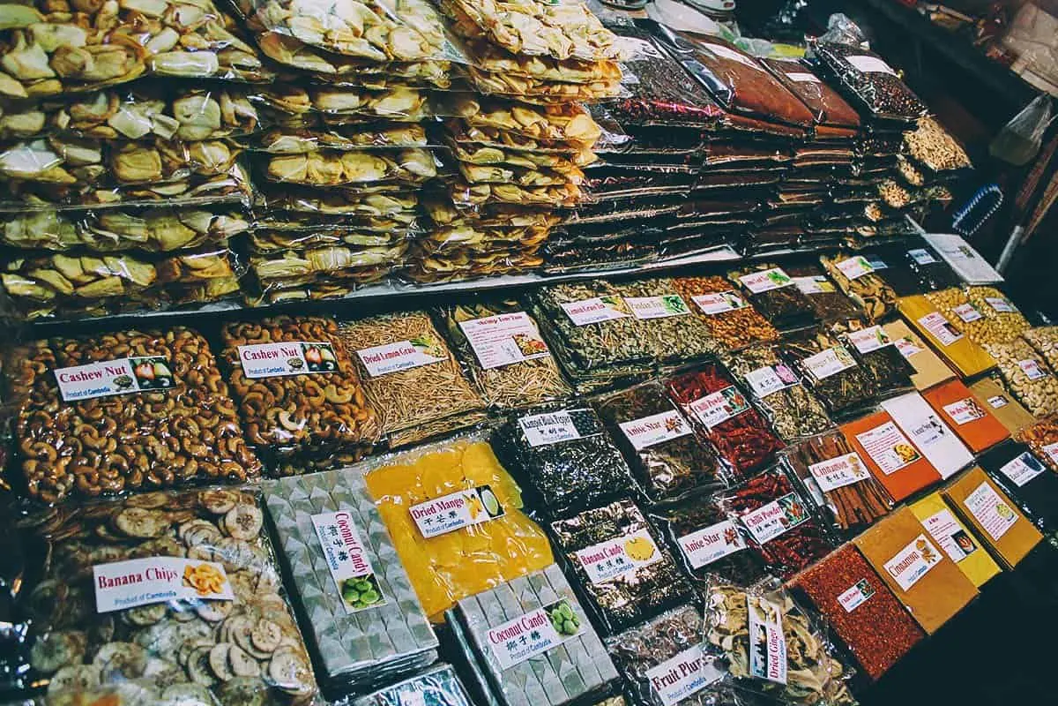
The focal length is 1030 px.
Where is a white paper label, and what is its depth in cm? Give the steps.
Location: (158, 582)
Opposite edges: (92, 584), (227, 579)
Size in pixels = sqrt((227 - 92)^2 + (584 - 579)^2) = 135 px
Physical size: about 10.7 cm
Depth = focal length * physical size / size in pixels = 1030 * 10.7 / 135 = 81.6 cm
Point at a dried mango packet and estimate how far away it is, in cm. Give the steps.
Location: (455, 521)
Opposite edges: (396, 455), (508, 580)
Size in pixels = sqrt((508 - 396)^2 + (580 - 455)^2) = 168 px
Physical size: about 17.0 cm
Depth = focal length * physical size / size in pixels = 1030 * 17.0 / 168 = 104.2 cm
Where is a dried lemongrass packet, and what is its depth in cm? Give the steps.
Location: (411, 376)
Opposite edges: (361, 319), (456, 429)
Size in pixels = sqrt((456 - 361)^2 + (429 - 319)^2) = 145 px
Physical size: about 15.7 cm
Depth = focal length * physical size / size in pixels = 1030 * 15.7 / 145 = 111.5 cm
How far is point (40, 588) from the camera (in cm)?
79.6
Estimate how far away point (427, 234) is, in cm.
111.5
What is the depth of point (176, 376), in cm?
97.6
